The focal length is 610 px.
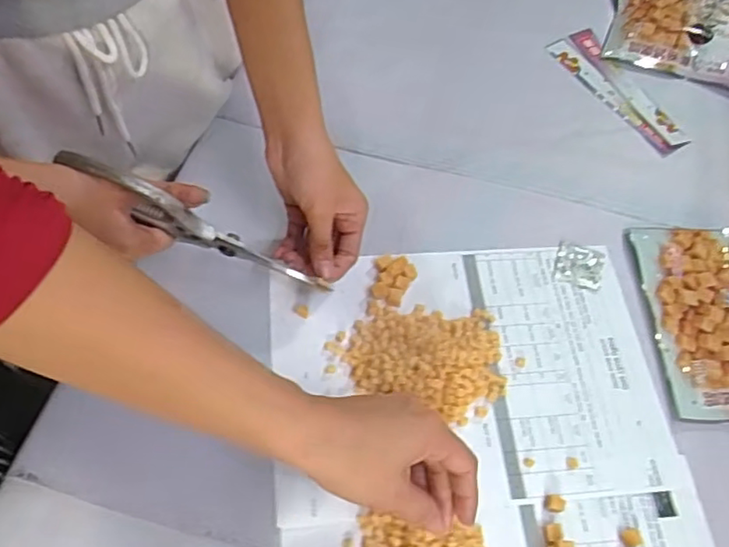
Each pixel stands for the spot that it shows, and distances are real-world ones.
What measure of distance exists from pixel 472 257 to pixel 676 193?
0.221 metres

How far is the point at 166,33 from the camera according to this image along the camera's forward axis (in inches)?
17.37

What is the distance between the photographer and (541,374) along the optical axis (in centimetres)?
48.3

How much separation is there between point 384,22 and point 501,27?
0.444ft

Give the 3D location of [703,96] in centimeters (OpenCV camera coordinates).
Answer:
(36.7, -19.2, 66.4)

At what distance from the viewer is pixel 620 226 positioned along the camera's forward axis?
56.9 centimetres

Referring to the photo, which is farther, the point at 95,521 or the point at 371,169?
the point at 371,169

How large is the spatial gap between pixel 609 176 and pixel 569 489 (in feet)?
1.006

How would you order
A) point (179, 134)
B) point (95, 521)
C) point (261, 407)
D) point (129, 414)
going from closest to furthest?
point (261, 407), point (95, 521), point (129, 414), point (179, 134)

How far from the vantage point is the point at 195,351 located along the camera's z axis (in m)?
0.293

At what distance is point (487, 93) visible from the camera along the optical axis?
0.647m

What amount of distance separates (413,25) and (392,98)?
0.368ft

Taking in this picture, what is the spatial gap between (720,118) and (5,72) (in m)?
0.653

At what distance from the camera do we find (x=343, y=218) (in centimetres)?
47.9

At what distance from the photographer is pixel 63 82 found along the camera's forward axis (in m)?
0.406

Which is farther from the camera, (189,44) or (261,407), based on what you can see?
(189,44)

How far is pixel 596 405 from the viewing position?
1.555 ft

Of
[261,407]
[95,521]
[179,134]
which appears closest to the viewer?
[261,407]

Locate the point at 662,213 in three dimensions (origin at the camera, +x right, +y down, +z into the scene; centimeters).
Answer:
(28.0, -5.6, 57.8)

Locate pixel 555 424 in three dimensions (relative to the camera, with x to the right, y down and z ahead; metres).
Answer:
(0.144, 0.114, 0.463)

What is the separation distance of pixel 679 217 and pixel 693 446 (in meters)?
0.221

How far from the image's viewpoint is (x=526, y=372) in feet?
1.579
